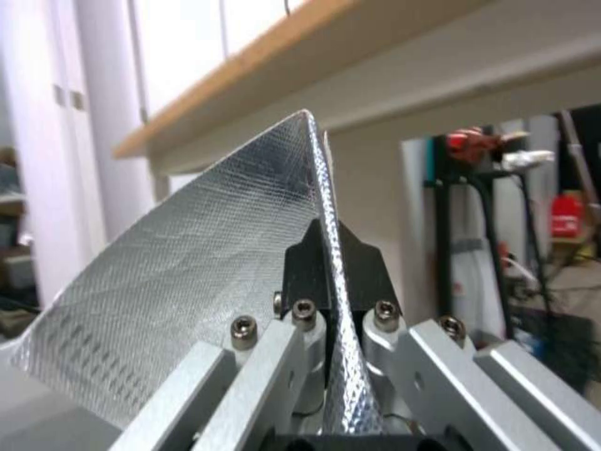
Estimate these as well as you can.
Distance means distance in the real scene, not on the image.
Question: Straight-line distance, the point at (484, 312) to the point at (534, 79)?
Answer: 951 mm

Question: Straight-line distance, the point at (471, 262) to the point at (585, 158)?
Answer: 1791 mm

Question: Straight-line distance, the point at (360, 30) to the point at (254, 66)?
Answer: 115 mm

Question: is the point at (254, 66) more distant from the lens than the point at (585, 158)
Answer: No

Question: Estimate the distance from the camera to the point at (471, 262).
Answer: 1039 mm

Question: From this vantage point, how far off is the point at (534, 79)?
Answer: 232 mm

